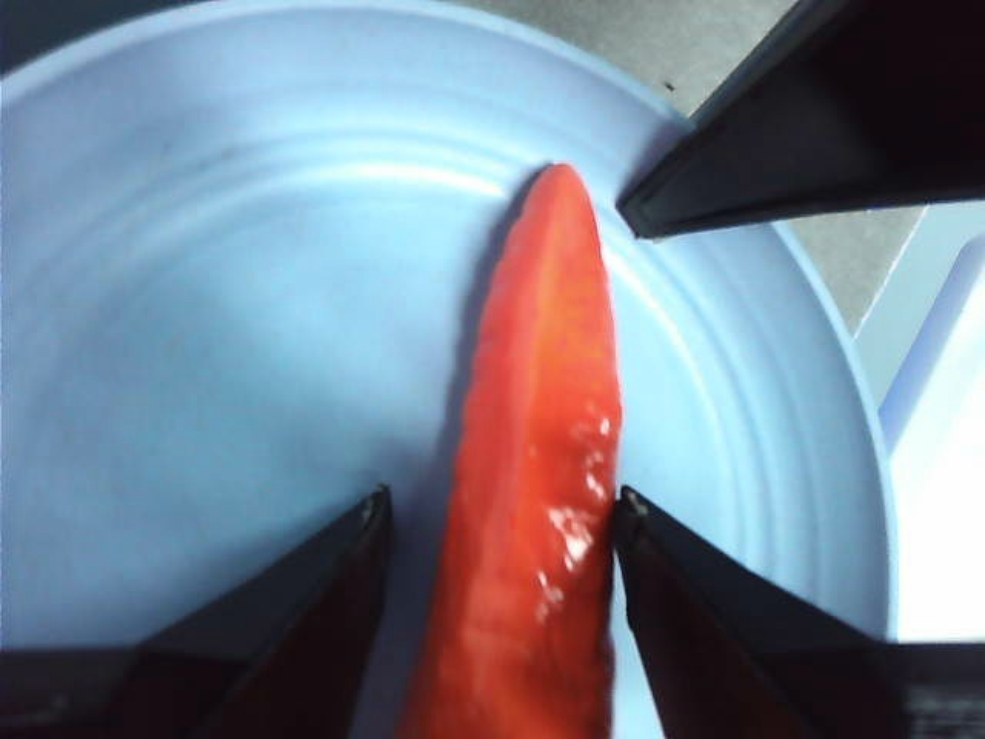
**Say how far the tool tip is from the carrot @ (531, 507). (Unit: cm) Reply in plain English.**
The carrot @ (531, 507) lies roughly 0.9 cm from the fingertips.

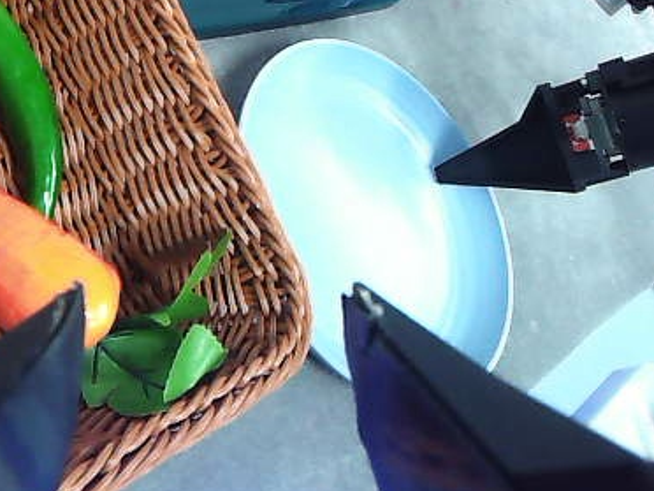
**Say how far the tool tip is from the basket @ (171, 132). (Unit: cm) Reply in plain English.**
The basket @ (171, 132) lies roughly 20.9 cm from the fingertips.

